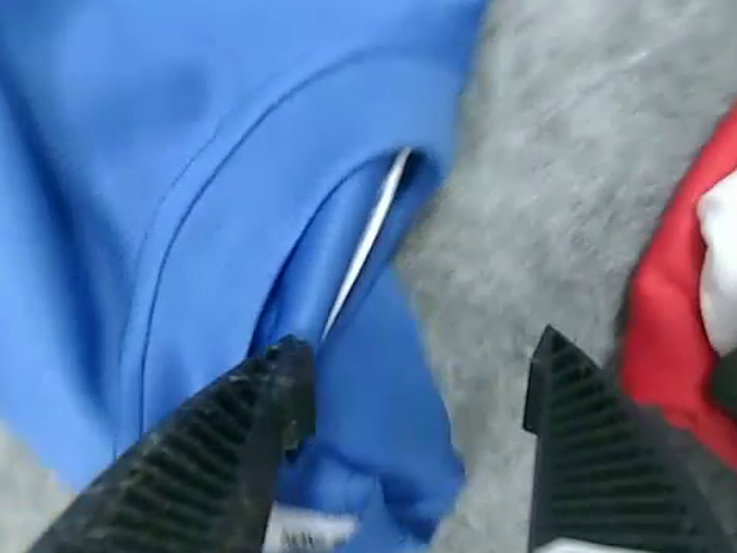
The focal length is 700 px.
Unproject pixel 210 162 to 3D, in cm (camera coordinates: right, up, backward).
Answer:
(-3.2, 2.3, -14.3)

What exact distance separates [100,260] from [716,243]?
5.26 inches

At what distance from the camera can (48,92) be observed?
0.474ft

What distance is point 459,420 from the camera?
7.23 inches

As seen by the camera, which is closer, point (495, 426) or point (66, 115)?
point (66, 115)

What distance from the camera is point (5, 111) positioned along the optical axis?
143 mm

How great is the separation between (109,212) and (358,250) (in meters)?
0.054

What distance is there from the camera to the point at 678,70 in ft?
0.535

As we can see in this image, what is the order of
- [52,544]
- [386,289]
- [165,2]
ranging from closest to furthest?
[52,544], [165,2], [386,289]

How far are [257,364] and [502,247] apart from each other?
7.4cm

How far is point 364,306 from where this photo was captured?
16.0 cm

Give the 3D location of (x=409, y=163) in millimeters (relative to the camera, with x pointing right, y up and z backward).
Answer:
(9, 24, -149)

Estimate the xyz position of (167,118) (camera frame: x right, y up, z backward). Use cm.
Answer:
(-4.2, 3.3, -14.8)

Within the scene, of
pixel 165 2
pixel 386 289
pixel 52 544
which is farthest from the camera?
pixel 386 289

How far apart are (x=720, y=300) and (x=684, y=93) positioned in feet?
0.163

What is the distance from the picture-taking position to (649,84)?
0.536ft

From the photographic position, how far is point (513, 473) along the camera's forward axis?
19.1cm

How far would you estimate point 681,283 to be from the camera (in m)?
0.161

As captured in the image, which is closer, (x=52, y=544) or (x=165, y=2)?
(x=52, y=544)

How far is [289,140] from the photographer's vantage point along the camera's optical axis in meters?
0.143

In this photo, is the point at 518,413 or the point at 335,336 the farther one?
the point at 518,413

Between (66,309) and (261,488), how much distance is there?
0.234 feet
